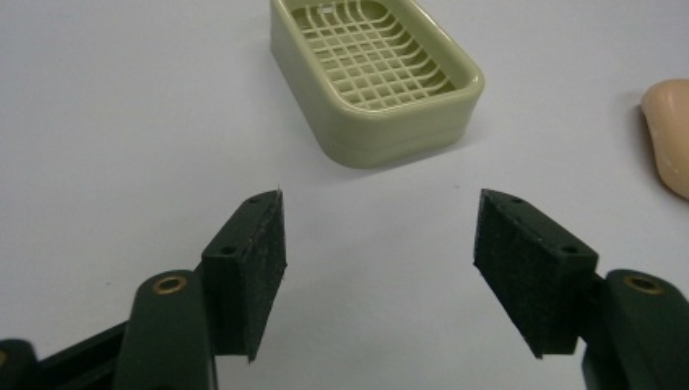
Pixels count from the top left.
How far is the point at (332, 86) from where the picture was taken?
0.161 metres
What's the camera's distance to the soap at (670, 135)?
0.188 metres
Depth reading at the point at (598, 134)?
0.212 metres
depth from camera for the dish at (374, 77)
0.196 metres
distance camera the point at (421, 69)
0.205 metres
closer one? the point at (509, 368) / the point at (384, 70)
The point at (509, 368)
which of the point at (56, 18) and the point at (641, 202) does the camera see from farther away
The point at (56, 18)
